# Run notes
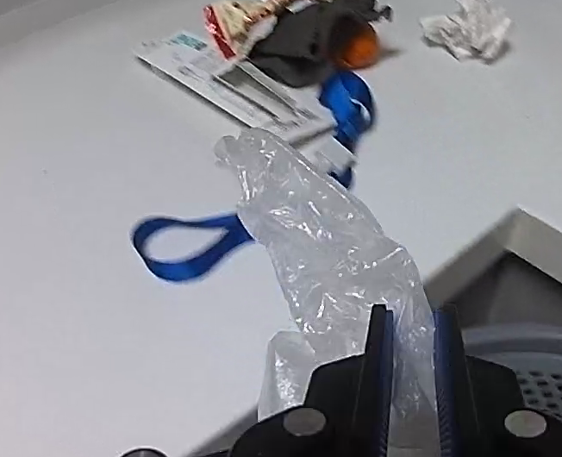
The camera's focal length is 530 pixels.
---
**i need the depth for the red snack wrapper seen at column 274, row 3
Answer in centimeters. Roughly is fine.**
38

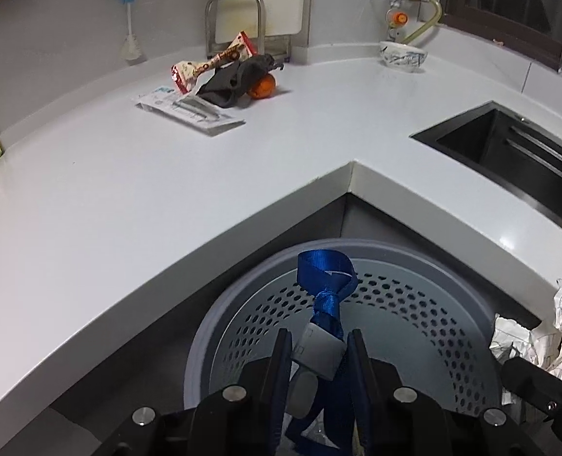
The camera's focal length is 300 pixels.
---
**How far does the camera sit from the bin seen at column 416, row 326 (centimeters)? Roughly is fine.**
29

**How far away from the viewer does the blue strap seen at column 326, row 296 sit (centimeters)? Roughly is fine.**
13

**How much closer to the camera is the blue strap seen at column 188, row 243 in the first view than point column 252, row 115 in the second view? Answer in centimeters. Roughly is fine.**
5

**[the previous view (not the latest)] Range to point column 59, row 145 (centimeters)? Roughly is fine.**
38

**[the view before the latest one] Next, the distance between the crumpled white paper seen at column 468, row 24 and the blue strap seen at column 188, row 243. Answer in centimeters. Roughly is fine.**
29

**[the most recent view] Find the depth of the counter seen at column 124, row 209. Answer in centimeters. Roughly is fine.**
22

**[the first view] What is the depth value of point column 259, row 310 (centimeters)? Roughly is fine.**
25

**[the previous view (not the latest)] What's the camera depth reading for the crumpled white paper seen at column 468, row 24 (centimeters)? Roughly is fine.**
39

